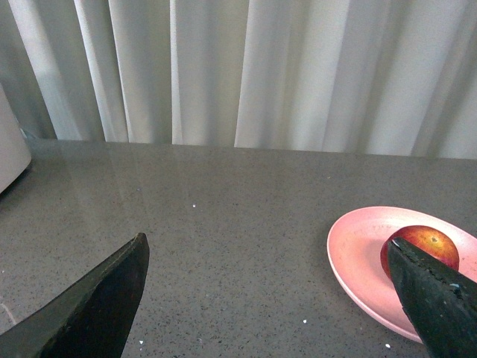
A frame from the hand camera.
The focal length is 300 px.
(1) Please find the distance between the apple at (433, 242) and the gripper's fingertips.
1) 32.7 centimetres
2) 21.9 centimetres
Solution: 1)
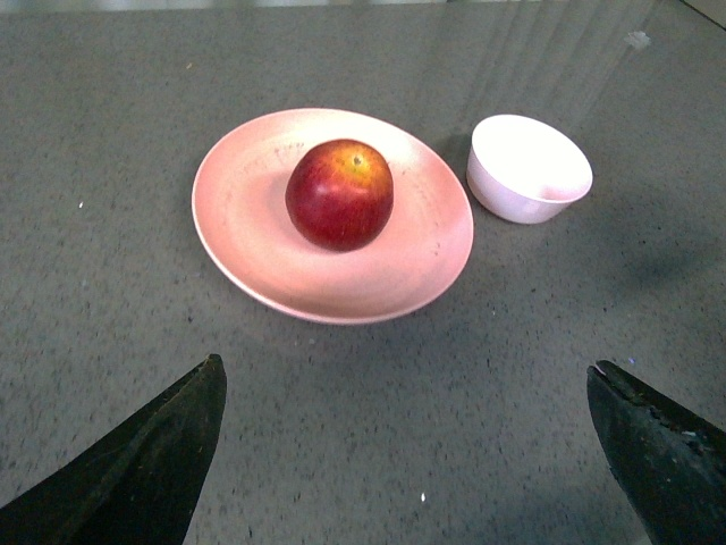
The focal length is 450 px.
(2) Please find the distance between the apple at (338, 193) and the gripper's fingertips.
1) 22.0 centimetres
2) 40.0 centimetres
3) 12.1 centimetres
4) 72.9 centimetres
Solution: 1)
